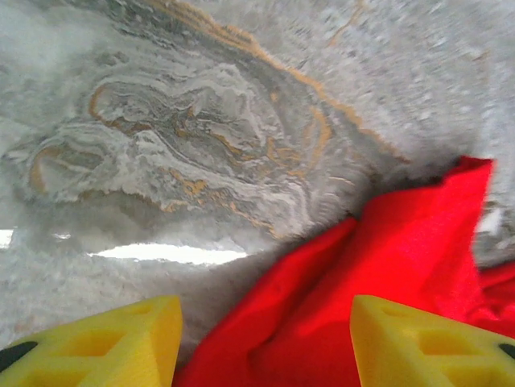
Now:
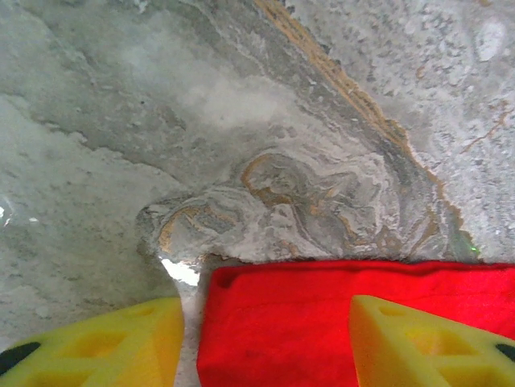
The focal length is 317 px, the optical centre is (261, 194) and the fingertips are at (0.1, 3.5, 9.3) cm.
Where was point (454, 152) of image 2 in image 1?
[317, 48]
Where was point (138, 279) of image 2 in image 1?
[28, 224]
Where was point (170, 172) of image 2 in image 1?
[14, 117]
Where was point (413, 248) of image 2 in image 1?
[313, 155]
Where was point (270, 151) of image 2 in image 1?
[107, 80]
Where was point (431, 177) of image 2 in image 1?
[301, 78]
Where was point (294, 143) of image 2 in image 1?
[129, 68]
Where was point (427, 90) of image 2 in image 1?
out of view
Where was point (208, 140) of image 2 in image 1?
[38, 80]
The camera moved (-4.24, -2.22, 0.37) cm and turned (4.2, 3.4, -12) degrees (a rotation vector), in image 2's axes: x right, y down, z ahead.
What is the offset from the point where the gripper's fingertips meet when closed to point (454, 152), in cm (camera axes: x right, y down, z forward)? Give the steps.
Match in image 1: (317, 48)
Lens distortion: small
Without the rotation = (317, 48) rotated by (-4.2, -3.4, 12) degrees = (322, 89)
Disparity in x = 322 - 454 = -132 px
Pixels from centre = 322 - 261 = 61 px
Depth = (focal length × move right - pixels from centre × move ahead) / disparity = (317 × (-4.24) - 61 × 0.37) / (-132) = (-1344.08 - 22.57) / (-132) = -1366.65 / (-132) = 10.4 cm
Right of the camera = (x - centre x) × depth / focal length = (454 - 261) × 10.4 / 317 = 6.3 cm
Down from the camera = (y - centre y) × depth / focal length = (152 - 194) × 10.4 / 317 = -1.4 cm
Offset = (right, down, depth) - fingertips = (6.3, -1.4, 10.4) - (0.1, 3.5, 9.3) = (6.2, -4.9, 1.1) cm
If I closed now, would that point be between the fingertips? no
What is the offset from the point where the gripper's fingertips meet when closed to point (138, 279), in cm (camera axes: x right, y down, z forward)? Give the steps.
Match in image 1: (28, 224)
Lens distortion: small
Without the rotation = (28, 224) rotated by (-4.2, -3.4, 12) degrees = (-7, 196)
Disparity in x = -7 - 138 = -145 px
Pixels from centre = -7 - 261 = -268 px
Depth = (focal length × move right - pixels from centre × move ahead) / disparity = (317 × (-4.24) - (-268) × 0.37) / (-145) = (-1344.08 - (-99.16)) / (-145) = -1244.92 / (-145) = 8.6 cm
Right of the camera = (x - centre x) × depth / focal length = (138 - 261) × 8.6 / 317 = -3.3 cm
Down from the camera = (y - centre y) × depth / focal length = (279 - 194) × 8.6 / 317 = 2.3 cm
Offset = (right, down, depth) - fingertips = (-3.3, 2.3, 8.6) - (0.1, 3.5, 9.3) = (-3.4, -1.2, -0.7) cm
If I closed now, would that point be between the fingertips? maybe
